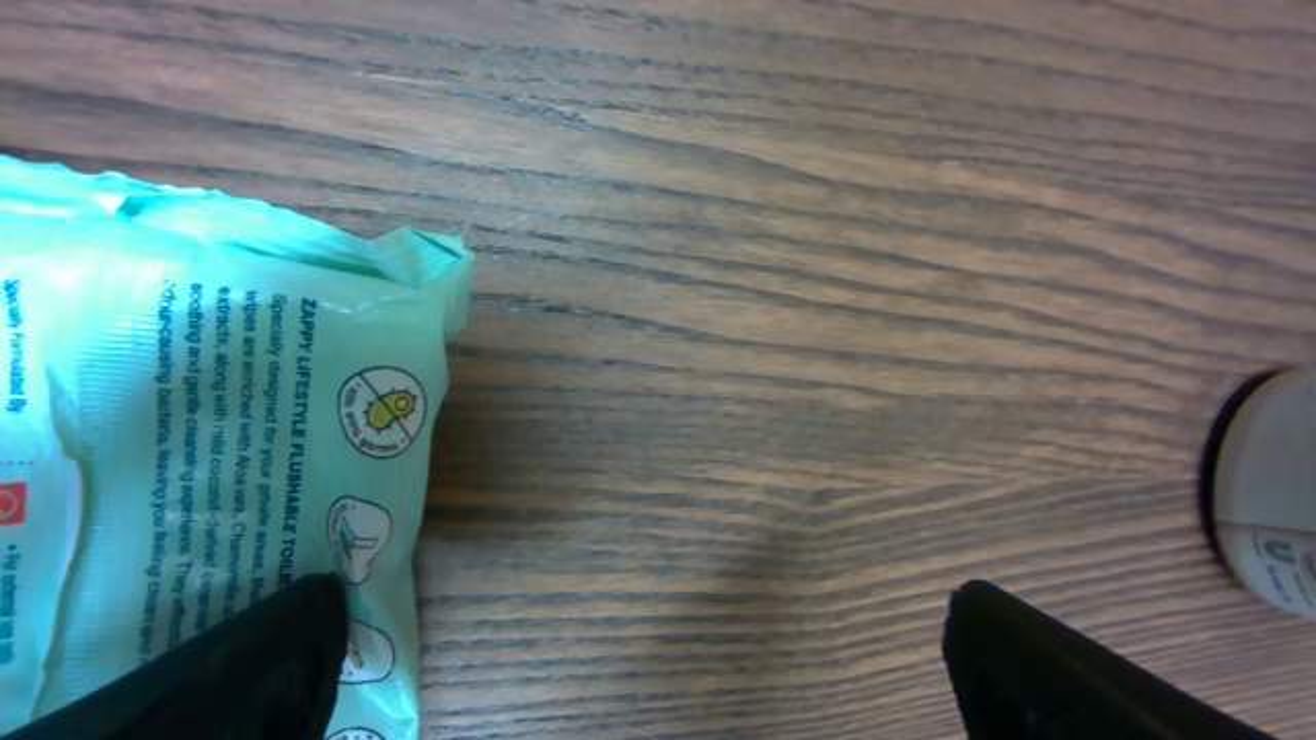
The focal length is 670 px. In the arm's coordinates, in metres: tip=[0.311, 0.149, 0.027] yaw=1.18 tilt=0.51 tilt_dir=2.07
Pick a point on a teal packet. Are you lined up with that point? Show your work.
Teal packet: pixel (227, 336)
Going straight down, the gripper lands at: (593, 544)
Gap right in the image ~ -0.056 m
Gap up in the image ~ 0.039 m
Image right, in the arm's axes = (cos(yaw), sin(yaw)) = (cos(1.18), sin(1.18)) = (0.381, 0.925)
Image up, in the arm's axes = (-sin(yaw), cos(yaw)) = (-0.925, 0.381)
Move = gap right * image right + gap up * image up = -0.056 * (0.381, 0.925) + 0.039 * (-0.925, 0.381) = (-0.057, -0.037) m
Target = tip + move = (0.311, 0.149) + (-0.057, -0.037) = (0.254, 0.112) m
Length of the move = sqrt((-0.057)**2 + (-0.037)**2) = 0.068 m
Lined up (within 0.02 m)? 0.068 >= 0.02, so no
